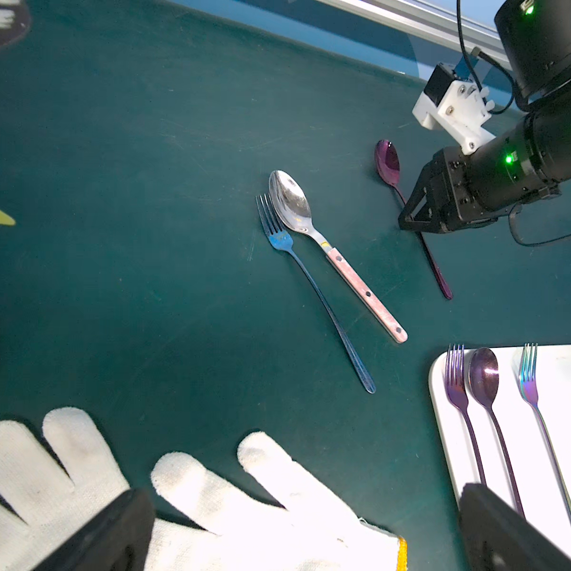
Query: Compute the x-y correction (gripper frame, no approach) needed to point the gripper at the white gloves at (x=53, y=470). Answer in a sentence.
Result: Aligning the claw with the white gloves at (x=53, y=470) in the gripper's frame takes 0.164 m left and 0.095 m down.
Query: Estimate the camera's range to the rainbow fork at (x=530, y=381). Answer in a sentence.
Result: The distance between the lens and the rainbow fork at (x=530, y=381) is 0.342 m.
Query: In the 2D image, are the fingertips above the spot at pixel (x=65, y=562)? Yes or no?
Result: Yes.
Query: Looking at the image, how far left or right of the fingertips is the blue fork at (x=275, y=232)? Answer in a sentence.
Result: To line the gripper up with the blue fork at (x=275, y=232), it needs to move 0.031 m left.
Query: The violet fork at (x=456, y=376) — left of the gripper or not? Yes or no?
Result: no
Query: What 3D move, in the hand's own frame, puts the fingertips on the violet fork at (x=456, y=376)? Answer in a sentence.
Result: The hand-frame displacement from the fingertips to the violet fork at (x=456, y=376) is 0.148 m right, 0.114 m down and 0.189 m forward.
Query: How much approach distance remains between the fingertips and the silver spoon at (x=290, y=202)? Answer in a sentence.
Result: Depth-wise, along the approach, the silver spoon at (x=290, y=202) lies in front of the fingers by 0.274 m.
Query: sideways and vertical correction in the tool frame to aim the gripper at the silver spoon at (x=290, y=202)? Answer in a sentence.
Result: To center the silver spoon at (x=290, y=202) on the tool axis, the gripper moves 0.017 m left and 0.026 m up.
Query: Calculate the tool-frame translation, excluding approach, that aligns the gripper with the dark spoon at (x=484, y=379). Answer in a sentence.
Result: In the gripper's frame, pointing the fingers straight at the dark spoon at (x=484, y=379) calls for a shift of 0.174 m right and 0.115 m down.
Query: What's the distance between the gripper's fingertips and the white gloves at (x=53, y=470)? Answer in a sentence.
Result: The gap from the gripper tips to the white gloves at (x=53, y=470) is around 0.204 m.
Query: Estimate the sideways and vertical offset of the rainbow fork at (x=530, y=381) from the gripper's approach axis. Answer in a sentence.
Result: In the tool frame, pointing the fingers straight at the rainbow fork at (x=530, y=381) calls for a shift of 0.240 m right and 0.136 m down.
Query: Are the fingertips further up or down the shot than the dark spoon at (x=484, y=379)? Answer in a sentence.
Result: The fingertips are further down in the shot.
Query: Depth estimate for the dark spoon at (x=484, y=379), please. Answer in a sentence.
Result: From the lens, the dark spoon at (x=484, y=379) is about 0.314 m away.
